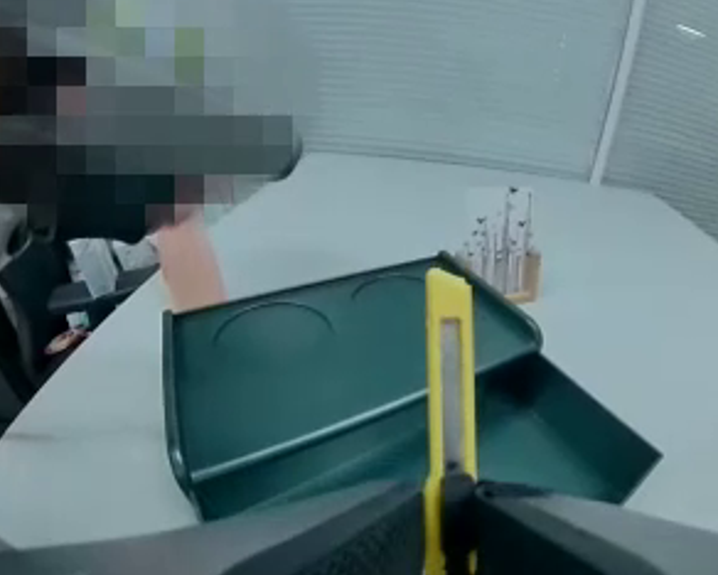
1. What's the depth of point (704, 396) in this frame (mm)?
Approximately 265 millimeters.
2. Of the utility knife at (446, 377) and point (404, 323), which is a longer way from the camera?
Point (404, 323).
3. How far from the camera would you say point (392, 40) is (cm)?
Approximately 86.0 centimeters.
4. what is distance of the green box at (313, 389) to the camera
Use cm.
Approximately 22.6 centimeters.
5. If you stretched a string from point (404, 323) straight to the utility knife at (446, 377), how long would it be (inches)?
Approximately 6.7 inches.
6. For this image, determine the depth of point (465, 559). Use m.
Approximately 0.094 meters.
